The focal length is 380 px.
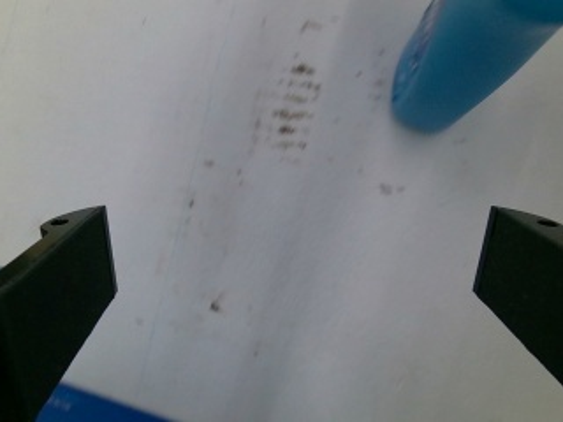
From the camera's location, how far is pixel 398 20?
272 mm

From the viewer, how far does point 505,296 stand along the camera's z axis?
3.65 inches

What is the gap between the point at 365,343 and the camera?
26.1cm

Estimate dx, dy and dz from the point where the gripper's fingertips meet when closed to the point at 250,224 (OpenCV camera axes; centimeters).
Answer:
(-2.6, 0.2, 15.7)

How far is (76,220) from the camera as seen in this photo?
0.282ft

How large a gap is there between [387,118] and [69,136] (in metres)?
0.238

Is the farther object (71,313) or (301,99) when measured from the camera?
(301,99)

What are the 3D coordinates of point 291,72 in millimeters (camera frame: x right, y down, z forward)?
(7, -99, 276)

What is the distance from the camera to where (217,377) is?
0.266 m

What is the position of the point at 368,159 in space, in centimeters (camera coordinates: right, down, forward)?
(6.0, -3.6, 26.8)

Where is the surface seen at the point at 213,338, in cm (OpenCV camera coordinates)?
(-4.8, 9.0, 26.8)

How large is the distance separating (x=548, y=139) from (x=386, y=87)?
0.111 meters

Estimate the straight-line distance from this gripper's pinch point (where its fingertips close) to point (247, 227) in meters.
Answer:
0.160

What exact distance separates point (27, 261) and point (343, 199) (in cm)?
21.9

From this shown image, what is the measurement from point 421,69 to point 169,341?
23.7cm

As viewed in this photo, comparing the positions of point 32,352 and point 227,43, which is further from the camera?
point 227,43

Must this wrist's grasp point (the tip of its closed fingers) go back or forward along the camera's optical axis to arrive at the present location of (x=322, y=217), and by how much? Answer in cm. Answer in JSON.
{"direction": "forward", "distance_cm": 15.4}

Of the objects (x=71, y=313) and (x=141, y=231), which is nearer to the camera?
(x=71, y=313)

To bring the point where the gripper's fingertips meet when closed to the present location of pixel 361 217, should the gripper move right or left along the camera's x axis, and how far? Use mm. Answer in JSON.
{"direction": "right", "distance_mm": 51}

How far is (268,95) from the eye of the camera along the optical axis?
0.905ft

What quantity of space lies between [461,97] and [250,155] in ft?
0.453

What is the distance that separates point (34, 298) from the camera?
0.065 meters

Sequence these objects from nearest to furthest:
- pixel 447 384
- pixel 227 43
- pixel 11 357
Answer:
1. pixel 11 357
2. pixel 447 384
3. pixel 227 43

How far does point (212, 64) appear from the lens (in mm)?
280

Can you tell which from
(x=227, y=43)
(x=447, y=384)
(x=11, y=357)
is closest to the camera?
(x=11, y=357)

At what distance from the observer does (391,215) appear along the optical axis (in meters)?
0.265

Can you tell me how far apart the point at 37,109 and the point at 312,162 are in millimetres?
219
